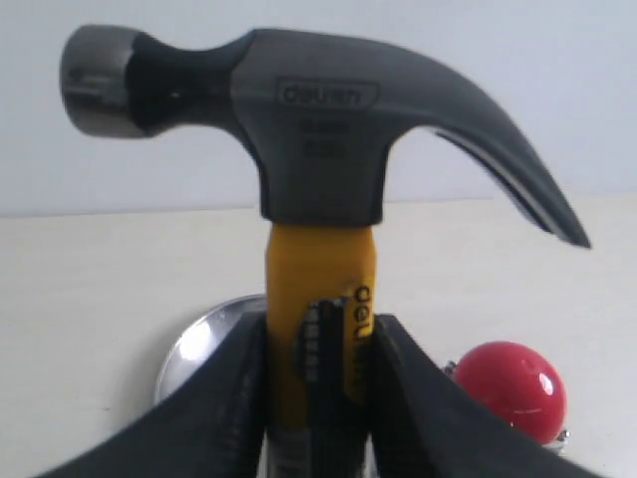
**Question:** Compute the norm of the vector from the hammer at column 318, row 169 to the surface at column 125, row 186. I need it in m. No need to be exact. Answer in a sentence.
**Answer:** My estimate is 0.52 metres.

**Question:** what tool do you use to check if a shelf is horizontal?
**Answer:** a spirit level

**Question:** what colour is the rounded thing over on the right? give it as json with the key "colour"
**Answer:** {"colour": "red"}

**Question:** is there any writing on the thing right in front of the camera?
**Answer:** yes, there's a brand name on it.

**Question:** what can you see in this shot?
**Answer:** there's a claw hammer up close, the dark gripper fingers, a shiny round thing behind them and a smooth rounded thing on the right, all over a pale surface.

